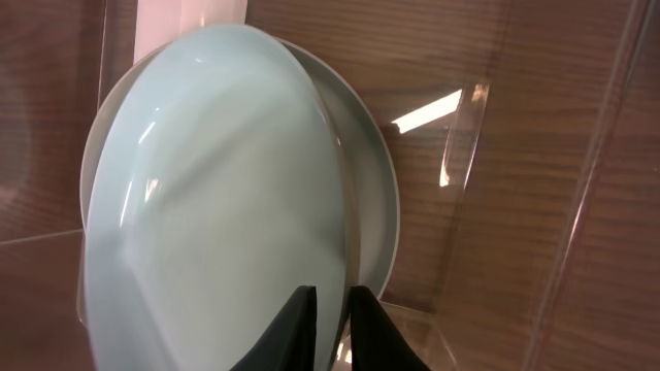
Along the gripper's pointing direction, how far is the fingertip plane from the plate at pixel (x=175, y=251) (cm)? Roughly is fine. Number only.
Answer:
6
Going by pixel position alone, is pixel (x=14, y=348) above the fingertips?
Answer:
no
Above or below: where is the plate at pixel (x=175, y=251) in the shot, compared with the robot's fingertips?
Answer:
above
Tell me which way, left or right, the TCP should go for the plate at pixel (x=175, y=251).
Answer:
left
